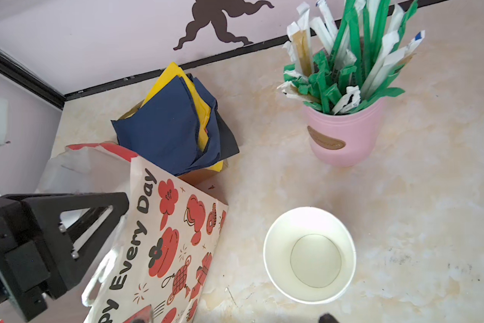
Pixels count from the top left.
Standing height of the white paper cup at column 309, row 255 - 6.1 inches.
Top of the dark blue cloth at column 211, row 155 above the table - 3.4 inches.
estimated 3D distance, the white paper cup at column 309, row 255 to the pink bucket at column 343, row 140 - 6.0 inches.
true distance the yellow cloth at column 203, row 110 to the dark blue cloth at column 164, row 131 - 3.9 inches.
